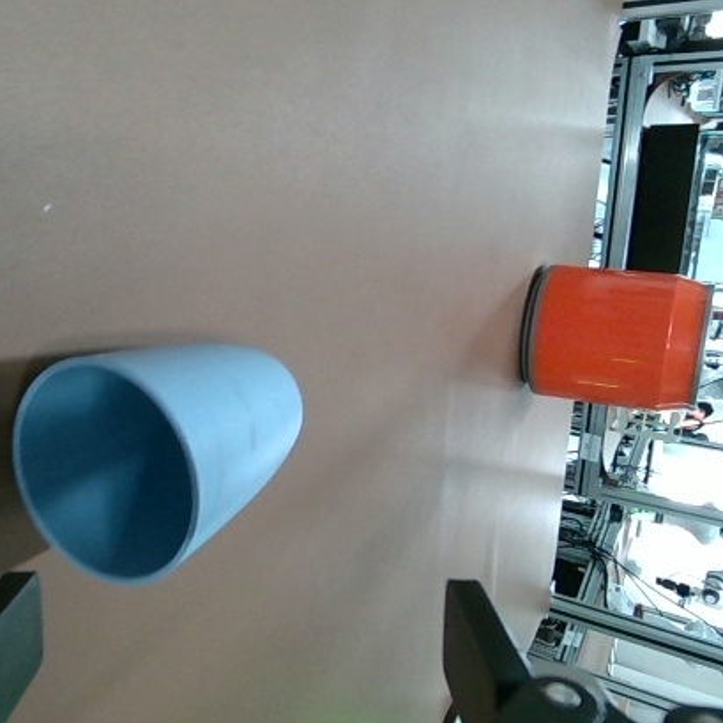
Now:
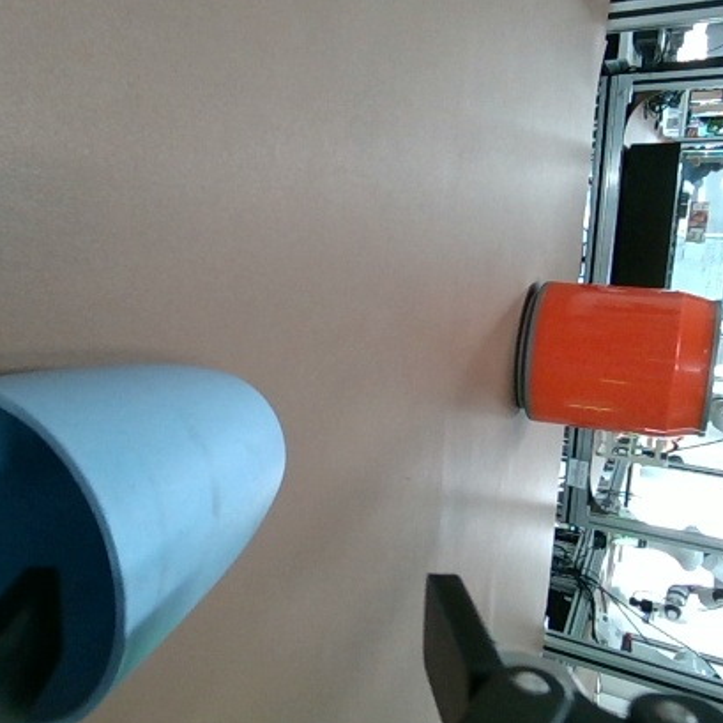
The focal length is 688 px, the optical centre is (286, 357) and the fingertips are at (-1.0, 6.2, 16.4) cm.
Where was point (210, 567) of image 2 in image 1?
[246, 487]
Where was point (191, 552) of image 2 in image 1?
[234, 474]
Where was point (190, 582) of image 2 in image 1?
[232, 495]
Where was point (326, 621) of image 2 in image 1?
[336, 558]
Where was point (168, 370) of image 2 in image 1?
[218, 347]
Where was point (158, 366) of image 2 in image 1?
[210, 345]
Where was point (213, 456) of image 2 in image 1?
[252, 409]
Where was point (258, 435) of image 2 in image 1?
[283, 396]
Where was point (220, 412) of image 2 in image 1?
[254, 380]
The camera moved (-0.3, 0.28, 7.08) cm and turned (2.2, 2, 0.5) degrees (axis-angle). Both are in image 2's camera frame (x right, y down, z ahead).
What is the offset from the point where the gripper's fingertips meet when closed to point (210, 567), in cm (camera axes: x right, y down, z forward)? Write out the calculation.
Match in image 1: (246, 487)
Lens distortion: small
With the camera's turn undone = (246, 487) rotated by (-2.2, -2, -0.5) degrees = (223, 515)
Disparity in y = 515 - 567 = -52 px
Pixels from centre = 515 - 357 = 158 px
Depth = (focal length × move down - pixels from centre × move ahead) / disparity = (688 × 0.28 - 158 × 7.08) / (-52) = (192.64 - 1118.64) / (-52) = -926 / (-52) = 17.8 cm
Right of the camera = (x - centre x) × depth / focal length = (210 - 286) × 17.8 / 688 = -2.0 cm
Down from the camera = (y - centre y) × depth / focal length = (567 - 357) × 17.8 / 688 = 5.4 cm
From the fingertips = (right, down, depth) - fingertips = (-2.0, 5.4, 17.8) - (-1.0, 6.2, 16.4) = (-1.0, -0.8, 1.4) cm
Between the fingers? maybe
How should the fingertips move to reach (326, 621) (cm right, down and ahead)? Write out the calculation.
Match in image 1: (336, 558)
Lens distortion: small
With the camera's turn undone = (336, 558) rotated by (-2.2, -2, -0.5) degrees = (314, 586)
Disparity in y = 586 - 621 = -35 px
Pixels from centre = 586 - 357 = 229 px
Depth = (focal length × move down - pixels from centre × move ahead) / disparity = (688 × 0.28 - 229 × 7.08) / (-35) = (192.64 - 1621.32) / (-35) = -1428.68 / (-35) = 40.8 cm
Right of the camera = (x - centre x) × depth / focal length = (326 - 286) × 40.8 / 688 = 2.4 cm
Down from the camera = (y - centre y) × depth / focal length = (621 - 357) × 40.8 / 688 = 15.7 cm
From the fingertips = (right, down, depth) - fingertips = (2.4, 15.7, 40.8) - (-1.0, 6.2, 16.4) = (3.4, 9.5, 24.4) cm
Between the fingers? no
